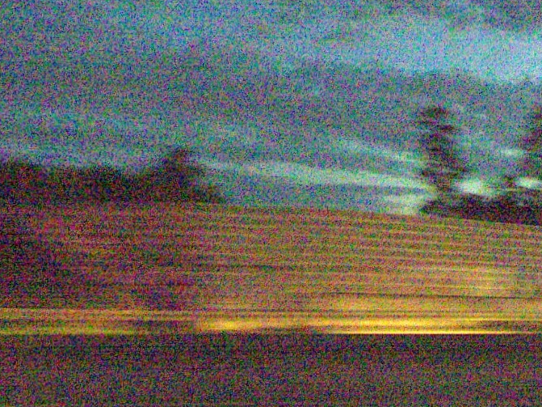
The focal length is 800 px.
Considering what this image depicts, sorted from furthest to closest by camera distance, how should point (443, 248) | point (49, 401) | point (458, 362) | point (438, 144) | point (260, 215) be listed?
point (438, 144)
point (443, 248)
point (260, 215)
point (458, 362)
point (49, 401)

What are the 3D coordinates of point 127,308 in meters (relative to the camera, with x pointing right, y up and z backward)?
(-4.86, -3.58, -29.86)

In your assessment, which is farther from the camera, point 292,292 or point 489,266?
point 489,266

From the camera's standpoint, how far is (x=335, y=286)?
30.2 metres

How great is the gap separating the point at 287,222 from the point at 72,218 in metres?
7.78

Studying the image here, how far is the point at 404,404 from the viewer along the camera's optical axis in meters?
9.86

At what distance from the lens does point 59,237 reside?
1262 inches

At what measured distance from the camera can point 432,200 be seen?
68347mm

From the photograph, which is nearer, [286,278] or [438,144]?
[286,278]

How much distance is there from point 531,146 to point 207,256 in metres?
37.8

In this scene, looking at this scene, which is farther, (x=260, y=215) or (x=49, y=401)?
(x=260, y=215)

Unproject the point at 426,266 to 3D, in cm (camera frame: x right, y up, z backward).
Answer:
(610, -230, -3130)

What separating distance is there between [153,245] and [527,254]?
15062 mm

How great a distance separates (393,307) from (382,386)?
20991mm

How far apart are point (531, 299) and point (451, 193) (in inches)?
1417

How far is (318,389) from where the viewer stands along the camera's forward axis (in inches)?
383

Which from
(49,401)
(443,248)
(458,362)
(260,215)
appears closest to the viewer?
(49,401)

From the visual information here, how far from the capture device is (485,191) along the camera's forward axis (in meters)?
59.3

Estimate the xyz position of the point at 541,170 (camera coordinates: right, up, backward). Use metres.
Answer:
(20.75, 2.84, -59.83)

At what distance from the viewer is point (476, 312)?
3030cm

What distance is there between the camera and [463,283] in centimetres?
3168

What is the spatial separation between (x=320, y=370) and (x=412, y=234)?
72.1 ft

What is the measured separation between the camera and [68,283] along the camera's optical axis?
30695 millimetres
